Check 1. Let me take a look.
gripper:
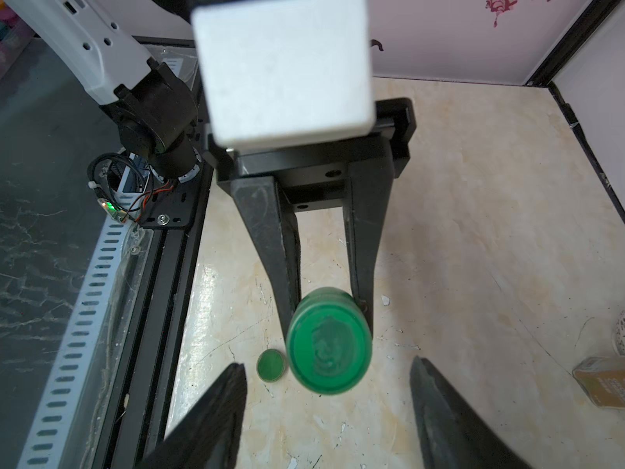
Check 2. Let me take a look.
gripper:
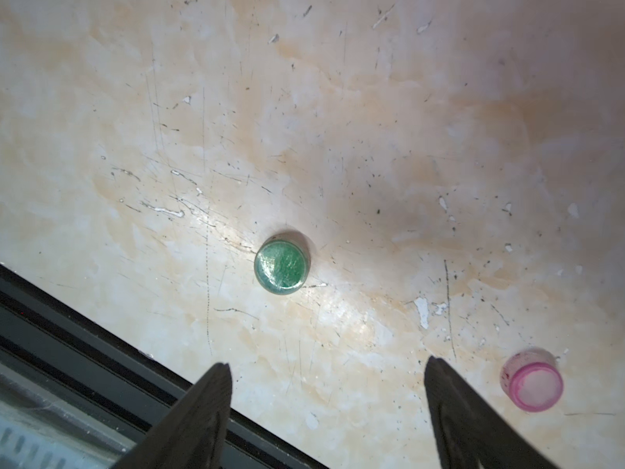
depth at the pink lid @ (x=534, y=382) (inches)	6.5
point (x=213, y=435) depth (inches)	3.4
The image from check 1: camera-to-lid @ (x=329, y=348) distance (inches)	3.9
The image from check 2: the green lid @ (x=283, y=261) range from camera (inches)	6.3
